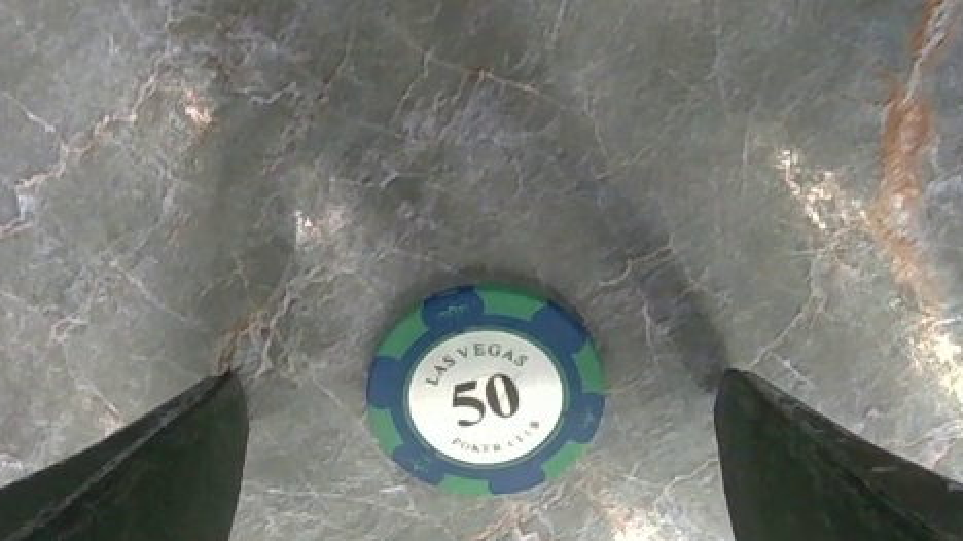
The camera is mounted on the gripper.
From fingertips to the chip, what's the distance? 3mm
